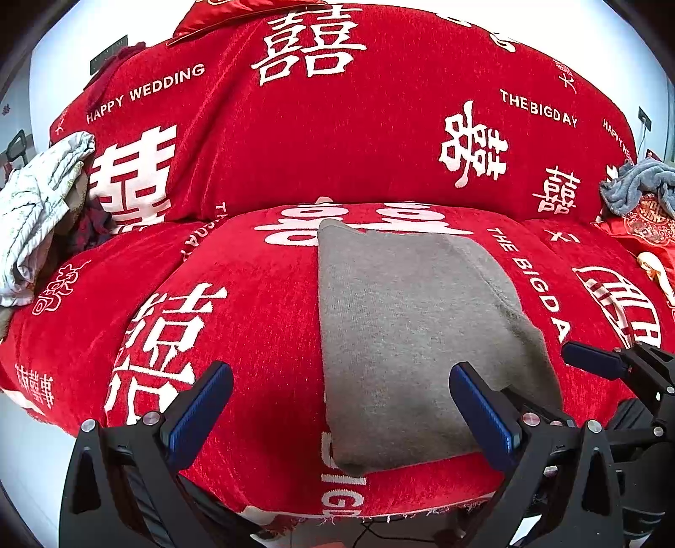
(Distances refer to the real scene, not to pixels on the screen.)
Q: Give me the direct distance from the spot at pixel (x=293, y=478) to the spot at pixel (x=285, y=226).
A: ~399 millimetres
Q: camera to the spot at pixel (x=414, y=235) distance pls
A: ~328 millimetres
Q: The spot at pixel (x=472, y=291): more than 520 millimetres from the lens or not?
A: No
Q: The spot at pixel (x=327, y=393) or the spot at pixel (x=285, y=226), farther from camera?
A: The spot at pixel (x=285, y=226)
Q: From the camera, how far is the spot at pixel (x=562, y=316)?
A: ~253 millimetres
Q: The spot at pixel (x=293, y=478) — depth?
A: ~180 millimetres
